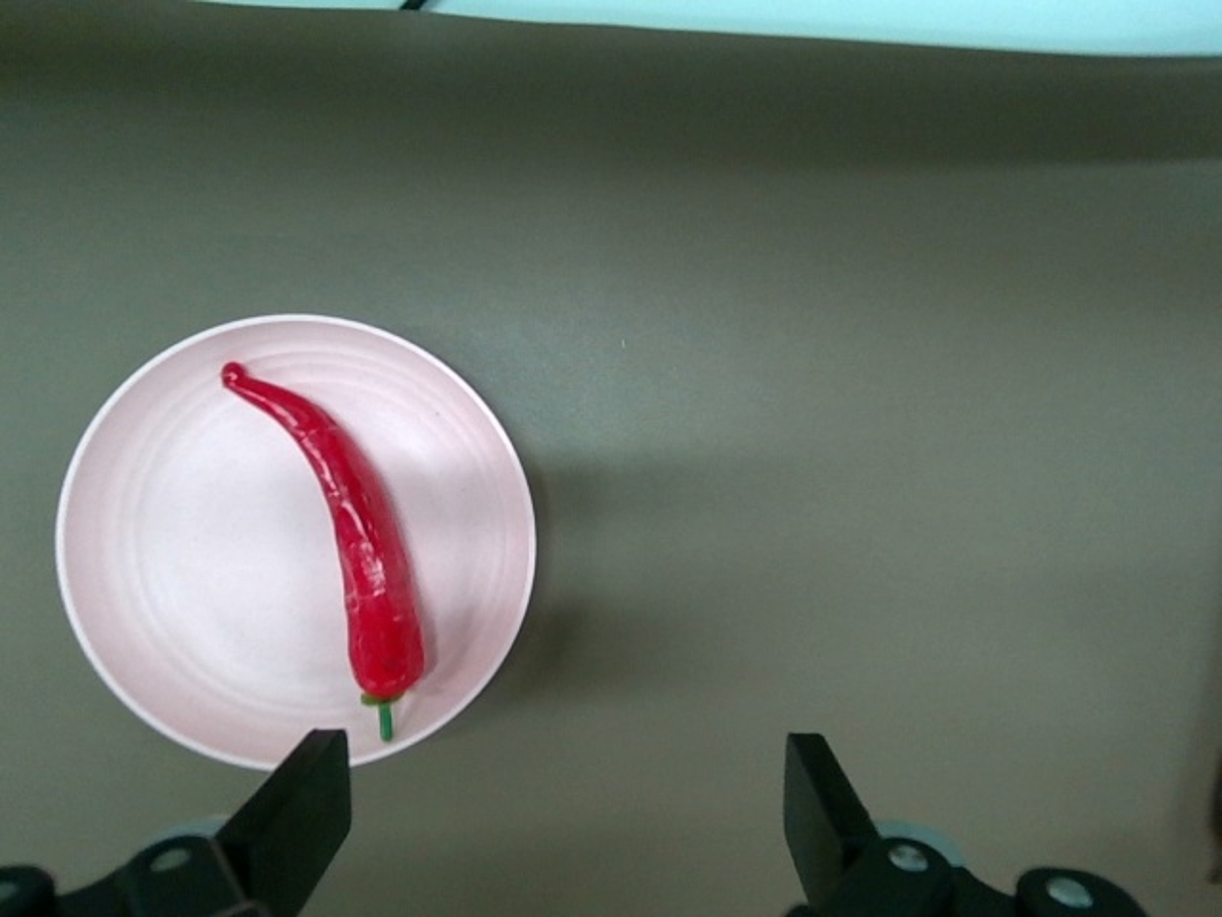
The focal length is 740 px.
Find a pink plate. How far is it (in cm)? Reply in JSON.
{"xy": [172, 591], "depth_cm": 32.6}
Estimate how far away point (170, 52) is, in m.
0.324
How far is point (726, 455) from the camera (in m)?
0.359
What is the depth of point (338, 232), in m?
0.335
